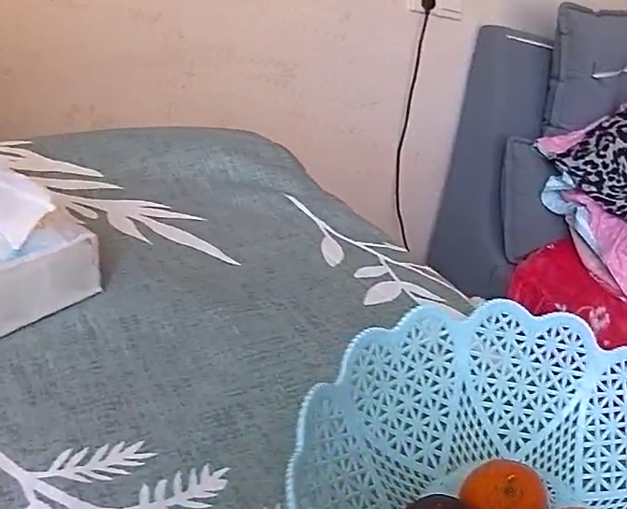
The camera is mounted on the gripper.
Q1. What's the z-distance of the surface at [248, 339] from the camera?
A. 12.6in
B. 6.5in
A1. A

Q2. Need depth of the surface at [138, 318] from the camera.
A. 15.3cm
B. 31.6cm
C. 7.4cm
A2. B

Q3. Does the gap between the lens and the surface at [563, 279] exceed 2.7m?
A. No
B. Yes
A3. A

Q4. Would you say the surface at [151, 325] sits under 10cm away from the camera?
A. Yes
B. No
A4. B

